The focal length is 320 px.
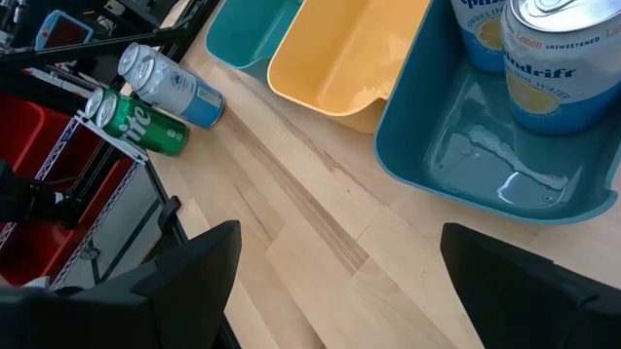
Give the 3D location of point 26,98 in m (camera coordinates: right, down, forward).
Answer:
(-0.474, -0.126, 0.525)

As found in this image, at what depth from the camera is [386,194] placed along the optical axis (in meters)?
0.31

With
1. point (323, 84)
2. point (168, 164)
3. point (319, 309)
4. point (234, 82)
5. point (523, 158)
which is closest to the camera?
point (523, 158)

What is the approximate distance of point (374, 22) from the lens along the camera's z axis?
1.231ft

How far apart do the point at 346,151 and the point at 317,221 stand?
84mm

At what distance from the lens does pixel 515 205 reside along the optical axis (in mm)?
242

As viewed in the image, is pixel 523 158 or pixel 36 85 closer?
pixel 523 158

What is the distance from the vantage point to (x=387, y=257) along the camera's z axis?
11.46 inches

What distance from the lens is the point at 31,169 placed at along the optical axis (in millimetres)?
1420

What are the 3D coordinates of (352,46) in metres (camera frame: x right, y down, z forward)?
(0.051, -0.156, 0.384)

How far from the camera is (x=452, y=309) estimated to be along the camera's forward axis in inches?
9.82

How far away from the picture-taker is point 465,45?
0.27 metres

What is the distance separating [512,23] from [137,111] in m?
0.47

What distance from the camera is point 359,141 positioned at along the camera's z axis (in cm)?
34.4

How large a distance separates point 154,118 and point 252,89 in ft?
0.53

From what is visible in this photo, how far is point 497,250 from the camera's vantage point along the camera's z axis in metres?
0.08

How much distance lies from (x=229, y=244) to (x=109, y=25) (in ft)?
10.52

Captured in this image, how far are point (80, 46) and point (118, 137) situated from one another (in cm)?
20.9

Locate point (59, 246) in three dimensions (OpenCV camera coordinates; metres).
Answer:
(-1.366, 0.391, 1.705)

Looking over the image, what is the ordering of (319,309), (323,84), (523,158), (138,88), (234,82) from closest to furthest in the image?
(523,158), (319,309), (323,84), (138,88), (234,82)

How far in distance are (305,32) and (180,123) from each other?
292 millimetres

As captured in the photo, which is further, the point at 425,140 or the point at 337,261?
the point at 337,261
